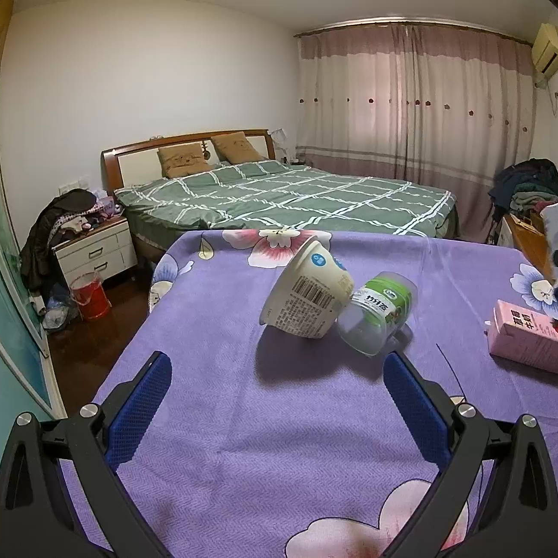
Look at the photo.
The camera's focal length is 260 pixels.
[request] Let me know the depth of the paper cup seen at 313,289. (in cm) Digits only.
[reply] 19.7
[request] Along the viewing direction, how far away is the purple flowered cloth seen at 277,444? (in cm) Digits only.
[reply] 15.0
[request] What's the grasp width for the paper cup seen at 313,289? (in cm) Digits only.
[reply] 5.5
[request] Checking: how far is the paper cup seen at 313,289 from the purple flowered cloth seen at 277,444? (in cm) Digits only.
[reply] 11.4
